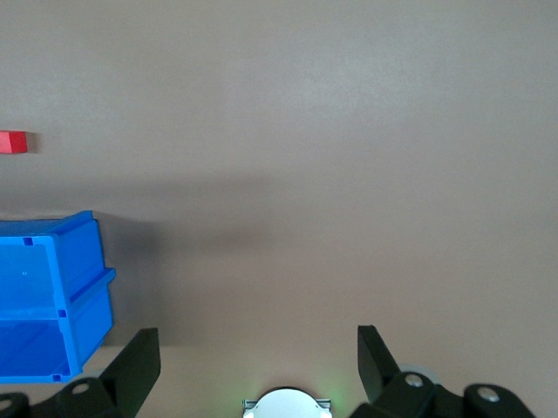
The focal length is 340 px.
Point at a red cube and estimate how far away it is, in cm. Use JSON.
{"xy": [12, 139], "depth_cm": 55.5}
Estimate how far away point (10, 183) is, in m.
0.609
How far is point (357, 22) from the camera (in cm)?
53.0
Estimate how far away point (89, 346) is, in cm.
57.4
